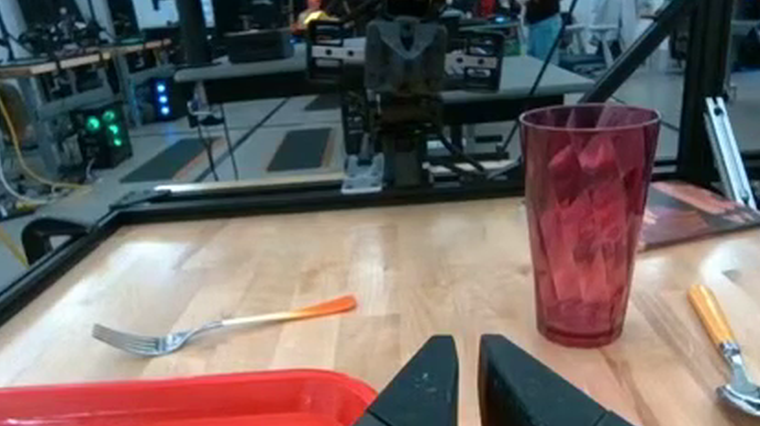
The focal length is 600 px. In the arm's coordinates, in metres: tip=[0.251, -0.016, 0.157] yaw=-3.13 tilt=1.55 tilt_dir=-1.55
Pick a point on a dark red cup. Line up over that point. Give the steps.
Dark red cup: at (588, 142)
Where the gripper would land: below the image
Offset right in the image ≈ 0.096 m
Offset up in the image ≈ 0.276 m
Image right, in the arm's axes = (cos(yaw), sin(yaw)) = (cos(-3.13), sin(-3.13)) = (-1.000, -0.012)
Image up, in the arm's axes = (-sin(yaw), cos(yaw)) = (0.012, -1.000)
Move = offset right * image right + offset up * image up = 0.096 * (-1.000, -0.012) + 0.276 * (0.012, -1.000) = (-0.093, -0.277) m
Goal = tip + move = (0.251, -0.016) + (-0.093, -0.277) = (0.158, -0.293) m
Distance to move = sqrt((-0.093)^2 + (-0.277)^2) = 0.292 m
Lined up before the move (within 0.02 m)? 0.292 >= 0.02, so no
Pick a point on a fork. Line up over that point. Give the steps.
Fork: at (147, 346)
Where the gripper would land: below the image
Offset right in the image ≈ -0.235 m
Offset up in the image ≈ 0.320 m
Image right, in the arm's axes = (cos(yaw), sin(yaw)) = (cos(-3.13), sin(-3.13)) = (-1.000, -0.012)
Image up, in the arm's axes = (-sin(yaw), cos(yaw)) = (0.012, -1.000)
Move = offset right * image right + offset up * image up = -0.235 * (-1.000, -0.012) + 0.320 * (0.012, -1.000) = (0.239, -0.317) m
Goal = tip + move = (0.251, -0.016) + (0.239, -0.317) = (0.490, -0.333) m
Distance to move = sqrt(0.239^2 + (-0.317)^2) = 0.397 m
Lined up before the move (within 0.02 m)? 0.397 >= 0.02, so no
